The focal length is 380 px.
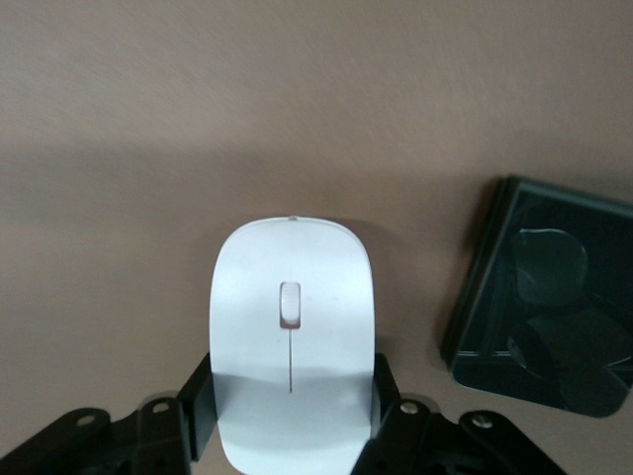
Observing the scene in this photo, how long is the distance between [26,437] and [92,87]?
0.168 metres

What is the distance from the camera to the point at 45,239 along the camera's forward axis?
0.523ft

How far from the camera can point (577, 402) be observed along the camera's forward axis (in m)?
0.154

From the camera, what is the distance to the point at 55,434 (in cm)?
10.0

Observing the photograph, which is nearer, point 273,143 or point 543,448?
point 273,143

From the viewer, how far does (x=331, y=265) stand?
132 millimetres

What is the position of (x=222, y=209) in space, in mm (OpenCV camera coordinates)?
(-39, -13, 153)

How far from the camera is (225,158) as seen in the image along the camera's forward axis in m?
0.148

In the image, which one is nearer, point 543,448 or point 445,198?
point 445,198

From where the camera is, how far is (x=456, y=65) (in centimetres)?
13.6

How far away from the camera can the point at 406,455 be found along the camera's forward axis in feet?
0.285

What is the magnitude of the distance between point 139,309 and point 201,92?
0.094 meters

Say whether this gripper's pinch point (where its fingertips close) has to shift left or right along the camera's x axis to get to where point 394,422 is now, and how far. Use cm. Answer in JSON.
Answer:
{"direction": "right", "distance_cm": 3.1}

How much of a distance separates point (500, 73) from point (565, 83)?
23mm

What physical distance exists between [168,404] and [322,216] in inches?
3.29

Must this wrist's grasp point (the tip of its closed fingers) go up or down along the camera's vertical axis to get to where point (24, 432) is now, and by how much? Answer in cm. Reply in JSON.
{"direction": "down", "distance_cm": 3.0}

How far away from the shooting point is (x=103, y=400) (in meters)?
0.177

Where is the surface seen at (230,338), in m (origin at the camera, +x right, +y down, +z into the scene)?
(-0.031, 0.034, 0.134)

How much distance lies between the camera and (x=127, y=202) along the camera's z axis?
154mm

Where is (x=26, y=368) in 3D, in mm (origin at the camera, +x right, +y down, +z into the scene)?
(-135, 58, 175)

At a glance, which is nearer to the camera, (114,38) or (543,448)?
(114,38)

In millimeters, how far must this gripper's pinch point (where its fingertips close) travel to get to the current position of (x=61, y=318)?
107

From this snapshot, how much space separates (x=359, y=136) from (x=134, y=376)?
0.145 meters

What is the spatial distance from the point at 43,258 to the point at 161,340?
0.199 feet

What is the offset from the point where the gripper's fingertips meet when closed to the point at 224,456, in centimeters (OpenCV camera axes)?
(-3.5, 4.0, 1.7)
